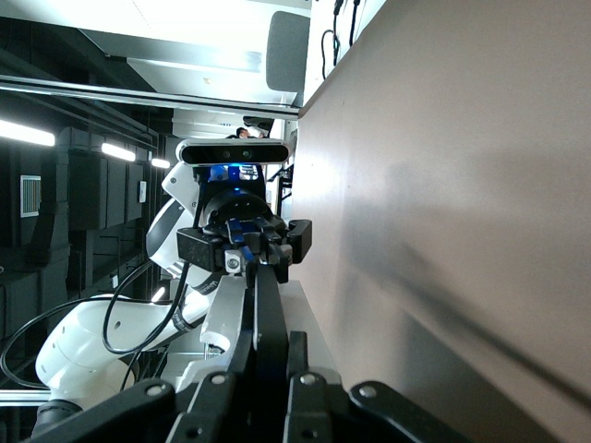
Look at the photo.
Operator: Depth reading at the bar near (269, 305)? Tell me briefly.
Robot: 16.5cm, roughly.
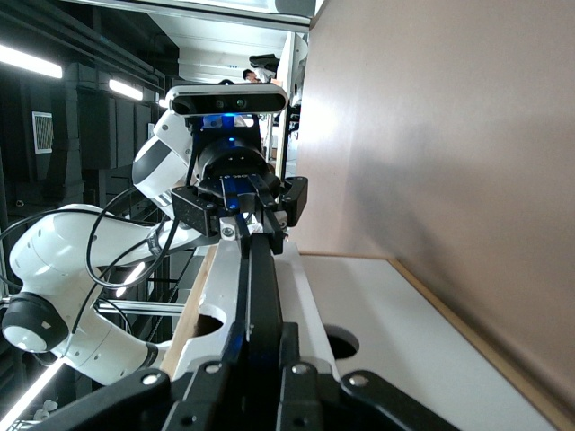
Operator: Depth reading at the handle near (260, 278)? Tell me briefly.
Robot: 18.4cm, roughly.
